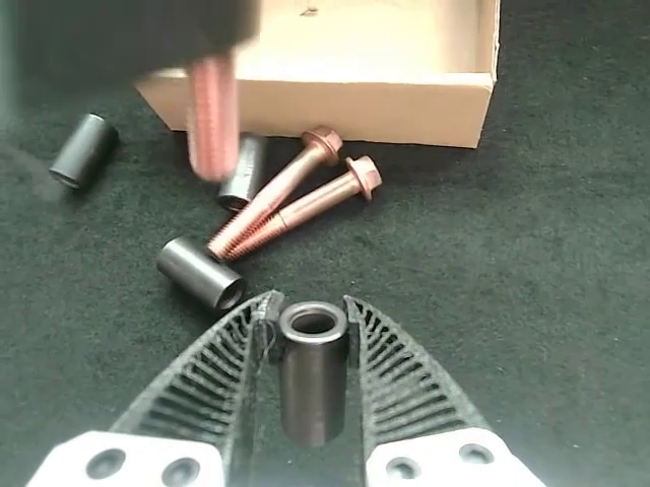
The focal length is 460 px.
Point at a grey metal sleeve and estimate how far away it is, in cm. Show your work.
Location: (312, 325)
Edge pixels: (313, 301), (313, 445)
Span in the image = 445 - 301 = 144 px
True span ~ 3.9 cm
Depth = focal length * true span / span in the image = 460 * 3.9 / 144 = 12.5 cm
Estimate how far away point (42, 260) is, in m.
0.237
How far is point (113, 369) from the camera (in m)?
0.206
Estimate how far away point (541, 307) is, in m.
0.185
